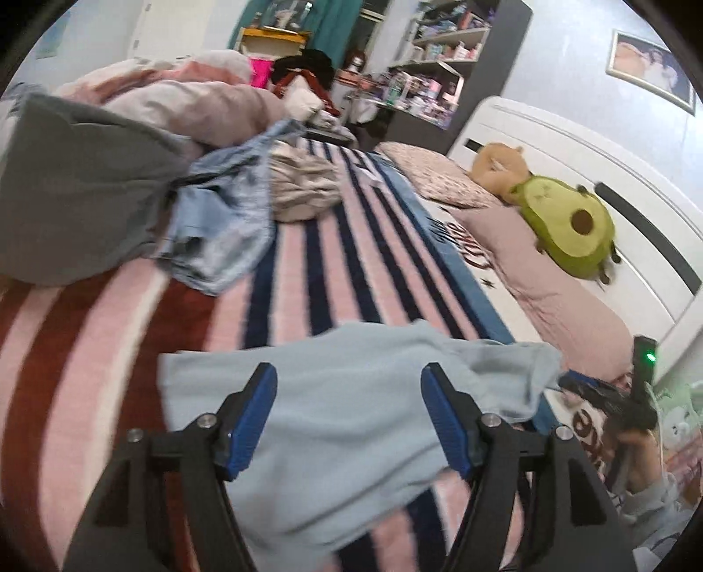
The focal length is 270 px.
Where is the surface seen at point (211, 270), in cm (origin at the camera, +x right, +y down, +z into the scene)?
(-16.0, -3.0, 28.5)

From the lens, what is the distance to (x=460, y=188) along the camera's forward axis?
0.87 metres

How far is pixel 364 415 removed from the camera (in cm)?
21.1

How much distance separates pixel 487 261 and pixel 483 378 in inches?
15.51

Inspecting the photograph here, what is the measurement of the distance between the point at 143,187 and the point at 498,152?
1.25 metres

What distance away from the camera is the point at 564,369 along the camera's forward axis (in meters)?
0.36

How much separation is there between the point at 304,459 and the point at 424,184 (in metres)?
0.90

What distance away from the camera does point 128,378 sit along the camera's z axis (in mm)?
169

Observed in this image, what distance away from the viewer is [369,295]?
37.7 centimetres

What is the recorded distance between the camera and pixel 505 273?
1.843 ft

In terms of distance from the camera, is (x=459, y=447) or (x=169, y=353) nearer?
(x=459, y=447)

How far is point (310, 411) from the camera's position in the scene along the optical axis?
0.662 feet

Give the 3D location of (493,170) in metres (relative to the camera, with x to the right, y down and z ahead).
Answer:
(0.631, -0.548, 0.955)

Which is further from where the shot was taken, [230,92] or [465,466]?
[230,92]

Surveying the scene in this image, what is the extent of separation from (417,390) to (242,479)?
170 millimetres

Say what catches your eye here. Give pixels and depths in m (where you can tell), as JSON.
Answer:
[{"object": "white headboard", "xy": [593, 145]}, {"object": "avocado plush", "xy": [567, 225], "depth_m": 0.566}, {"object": "beige garment", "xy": [303, 189], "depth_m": 0.451}, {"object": "bear plush", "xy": [501, 167], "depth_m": 0.910}, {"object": "light blue pants", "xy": [347, 423], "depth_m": 0.205}, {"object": "denim garment", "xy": [220, 229], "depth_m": 0.311}]

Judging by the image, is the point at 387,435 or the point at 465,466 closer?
the point at 465,466

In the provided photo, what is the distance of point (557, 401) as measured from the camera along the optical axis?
32.1 cm
